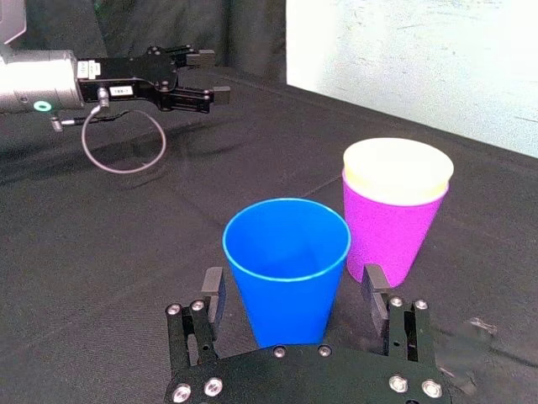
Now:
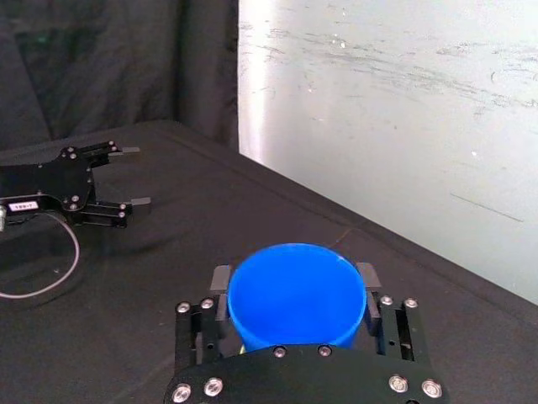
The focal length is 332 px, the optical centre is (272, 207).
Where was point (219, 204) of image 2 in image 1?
[281, 120]
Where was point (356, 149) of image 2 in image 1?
[409, 84]
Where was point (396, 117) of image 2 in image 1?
[454, 42]
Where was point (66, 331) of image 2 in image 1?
[160, 202]
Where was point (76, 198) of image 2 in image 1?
[165, 82]
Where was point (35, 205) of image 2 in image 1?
[130, 91]
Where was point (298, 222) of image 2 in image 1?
[361, 130]
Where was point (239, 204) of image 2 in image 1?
[301, 119]
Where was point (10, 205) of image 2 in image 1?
[110, 89]
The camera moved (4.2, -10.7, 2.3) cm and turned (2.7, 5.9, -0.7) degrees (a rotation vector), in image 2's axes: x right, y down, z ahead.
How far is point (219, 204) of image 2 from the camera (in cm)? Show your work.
Match in image 1: (281, 120)
Lens distortion: small
Without the rotation = (281, 120) rotated by (-2.7, -5.9, 0.7) degrees = (248, 136)
Disparity in y = 136 − 204 = -68 px
Pixels from centre = 136 − 207 = -71 px
Depth = (focal length × move down − pixels from centre × move ahead) ÷ disparity = (332 × (-10.7) − (-71) × 2.3) ÷ (-68) = (-3552.4 − (-163.3)) ÷ (-68) = -3389.1 ÷ (-68) = 49.8 cm
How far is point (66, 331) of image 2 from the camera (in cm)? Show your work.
Match in image 1: (160, 202)
Lens distortion: small
Without the rotation = (160, 202) rotated by (-2.7, -5.9, 0.7) degrees = (120, 216)
Disparity in y = 216 − 331 = -115 px
Pixels from centre = 216 − 207 = 9 px
Depth = (focal length × move down − pixels from centre × move ahead) ÷ disparity = (332 × (-10.7) − 9 × 2.3) ÷ (-115) = (-3552.4 − 20.7) ÷ (-115) = -3573.1 ÷ (-115) = 31.1 cm
